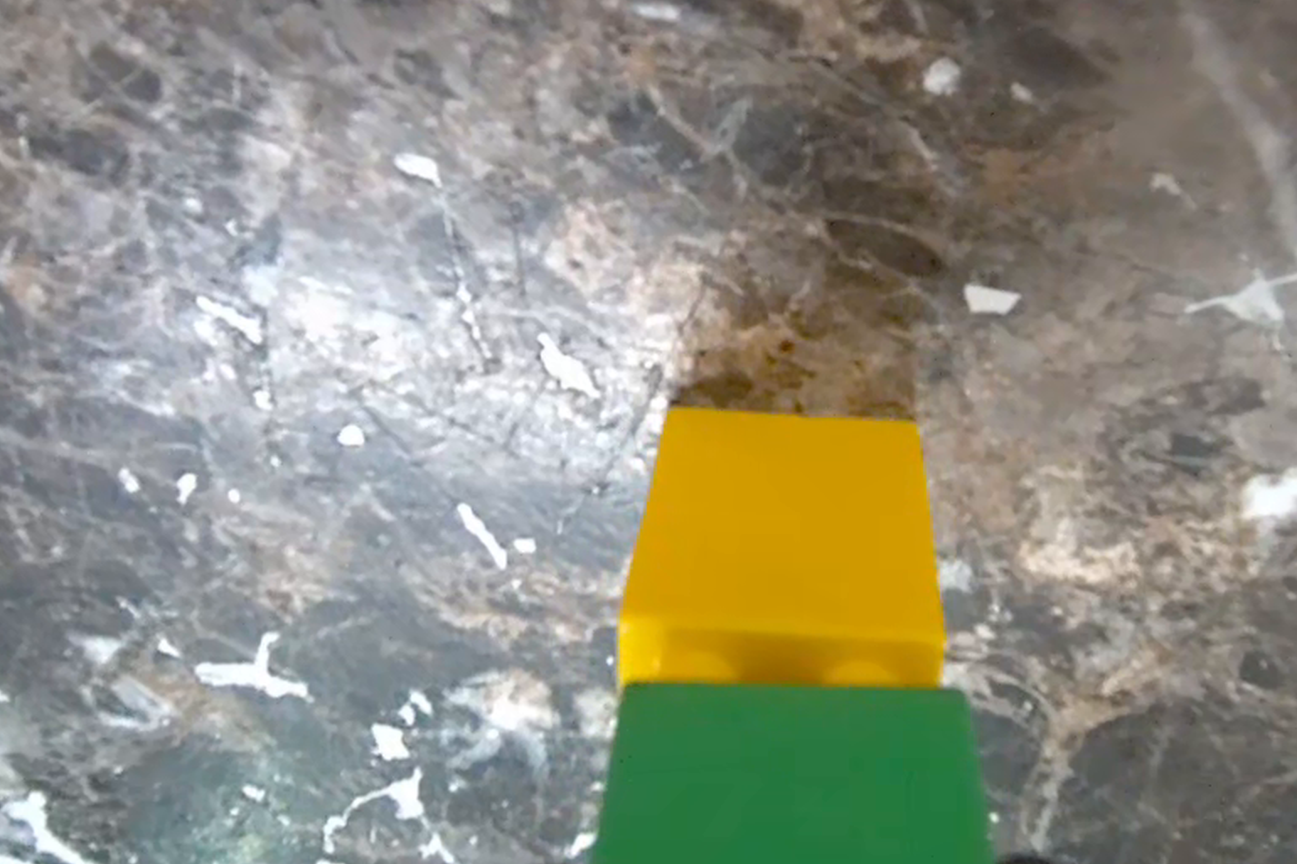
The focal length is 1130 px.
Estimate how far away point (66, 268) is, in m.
0.138
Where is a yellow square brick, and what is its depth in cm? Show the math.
Position in the image: (779, 576)
Edge pixels: (637, 545), (933, 548)
Span in the image = sqrt((933 - 637)^2 + (548 - 545)^2) = 296 px
Actual span ≈ 3.1 cm
Distance = focal length * actual span / span in the image = 1130 * 3.1 / 296 = 11.8 cm
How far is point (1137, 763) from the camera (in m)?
0.163
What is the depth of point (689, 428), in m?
0.137
